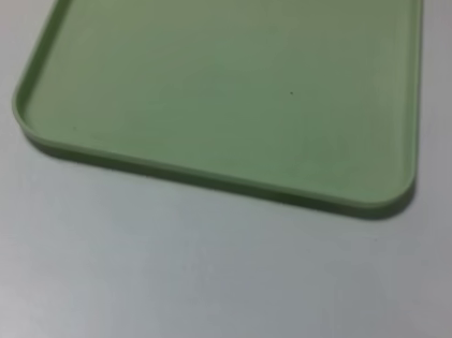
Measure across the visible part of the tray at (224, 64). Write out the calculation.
Physical span ~ 27.3 cm
Edges: (27, 69), (419, 82)
Span in the image = sqrt((419 - 27)**2 + (82 - 69)**2) = 392 px
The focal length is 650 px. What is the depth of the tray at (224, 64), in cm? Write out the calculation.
Depth = focal length * physical span / span in the image = 650 * 27.3 / 392 = 45.3 cm
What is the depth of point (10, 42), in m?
0.467
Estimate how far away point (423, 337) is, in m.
0.375
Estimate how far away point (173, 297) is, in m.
0.375
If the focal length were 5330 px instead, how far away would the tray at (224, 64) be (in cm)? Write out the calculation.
Depth = focal length * physical span / span in the image = 5330 * 27.3 / 392 = 371.2 cm
